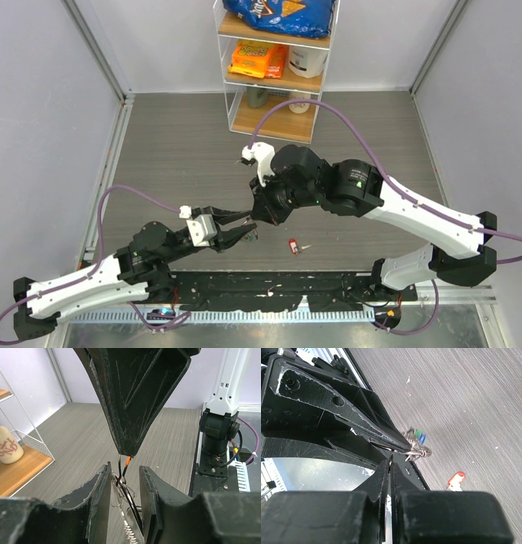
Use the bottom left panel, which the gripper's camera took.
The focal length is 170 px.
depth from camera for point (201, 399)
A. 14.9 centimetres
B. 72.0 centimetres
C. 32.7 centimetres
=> B
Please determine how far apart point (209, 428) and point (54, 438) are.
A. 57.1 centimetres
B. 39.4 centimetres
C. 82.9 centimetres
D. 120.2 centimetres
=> A
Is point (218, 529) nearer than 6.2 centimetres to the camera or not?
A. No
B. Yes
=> B
